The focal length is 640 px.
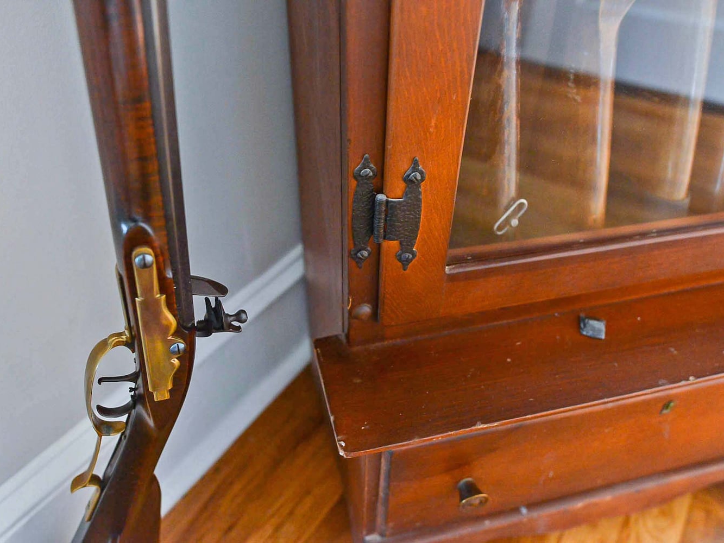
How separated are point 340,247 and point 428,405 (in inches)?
6.9

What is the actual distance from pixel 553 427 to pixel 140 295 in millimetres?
484

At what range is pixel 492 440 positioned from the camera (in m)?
0.70

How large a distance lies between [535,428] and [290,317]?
0.47 meters

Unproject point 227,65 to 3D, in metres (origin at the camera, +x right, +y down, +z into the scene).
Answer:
(-0.15, -0.24, 0.73)

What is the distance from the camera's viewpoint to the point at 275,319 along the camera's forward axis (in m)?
1.01

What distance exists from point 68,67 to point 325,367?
1.21 ft

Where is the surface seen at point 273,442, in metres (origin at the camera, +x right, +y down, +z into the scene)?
(-0.14, 0.27, 1.00)

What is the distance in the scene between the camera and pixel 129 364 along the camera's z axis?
0.76 metres

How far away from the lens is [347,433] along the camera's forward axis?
0.59 meters

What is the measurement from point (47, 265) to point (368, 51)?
380 millimetres

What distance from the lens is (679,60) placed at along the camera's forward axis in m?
0.60

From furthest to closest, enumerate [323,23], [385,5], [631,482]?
[631,482] > [323,23] > [385,5]

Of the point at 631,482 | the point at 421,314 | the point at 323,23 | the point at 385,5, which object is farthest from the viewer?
the point at 631,482

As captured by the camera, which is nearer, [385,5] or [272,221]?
[385,5]

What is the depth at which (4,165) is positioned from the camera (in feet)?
1.79

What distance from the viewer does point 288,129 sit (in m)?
0.86

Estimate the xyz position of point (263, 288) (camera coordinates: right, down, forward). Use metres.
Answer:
(-0.15, 0.02, 0.94)

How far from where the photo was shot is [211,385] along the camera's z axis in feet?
3.00

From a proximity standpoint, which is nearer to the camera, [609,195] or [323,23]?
[323,23]

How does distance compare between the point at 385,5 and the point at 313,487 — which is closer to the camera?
the point at 385,5

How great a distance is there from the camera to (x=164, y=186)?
407 mm

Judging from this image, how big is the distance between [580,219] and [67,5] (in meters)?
0.51
